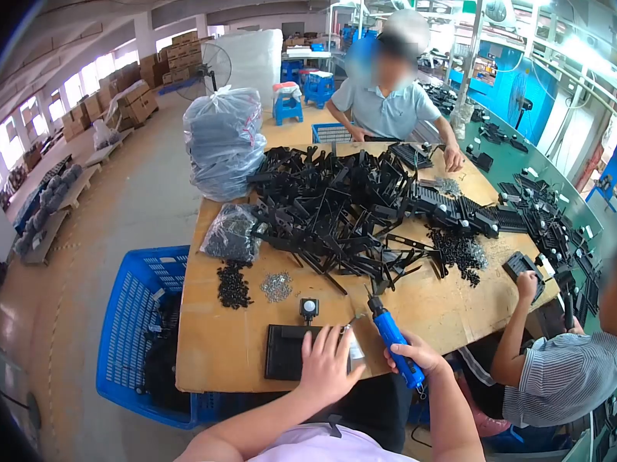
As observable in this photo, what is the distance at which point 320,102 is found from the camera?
3275 millimetres

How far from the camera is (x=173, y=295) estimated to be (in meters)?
0.95

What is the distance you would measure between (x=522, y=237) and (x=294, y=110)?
2.97 m

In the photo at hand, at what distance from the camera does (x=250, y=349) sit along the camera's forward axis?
1.560 feet

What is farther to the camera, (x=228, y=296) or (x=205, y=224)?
(x=205, y=224)

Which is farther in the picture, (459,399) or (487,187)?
(487,187)

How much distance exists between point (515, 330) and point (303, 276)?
22.59 inches

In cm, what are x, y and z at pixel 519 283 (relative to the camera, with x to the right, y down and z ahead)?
(59.6, 14.8, 46.6)

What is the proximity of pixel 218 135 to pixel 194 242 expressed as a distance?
326 mm

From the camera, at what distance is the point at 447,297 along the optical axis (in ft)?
1.77

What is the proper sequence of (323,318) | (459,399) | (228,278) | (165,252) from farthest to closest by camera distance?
(165,252) > (228,278) > (323,318) > (459,399)

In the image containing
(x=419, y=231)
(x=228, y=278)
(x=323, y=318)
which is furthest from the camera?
(x=419, y=231)

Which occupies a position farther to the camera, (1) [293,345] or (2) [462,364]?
(2) [462,364]

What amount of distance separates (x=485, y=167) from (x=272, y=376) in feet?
4.35

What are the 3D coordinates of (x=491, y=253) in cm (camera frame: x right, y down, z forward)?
(60.9, 7.3, 62.2)

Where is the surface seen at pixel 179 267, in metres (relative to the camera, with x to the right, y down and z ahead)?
(-0.527, 0.144, 0.859)

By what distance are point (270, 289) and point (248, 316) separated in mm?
91

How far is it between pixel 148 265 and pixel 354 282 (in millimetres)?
825

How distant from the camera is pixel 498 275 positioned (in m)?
0.56

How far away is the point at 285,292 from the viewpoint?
57.8 cm

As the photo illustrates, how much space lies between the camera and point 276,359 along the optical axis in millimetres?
437

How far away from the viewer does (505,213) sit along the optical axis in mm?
709

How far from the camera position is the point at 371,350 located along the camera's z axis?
1.562ft
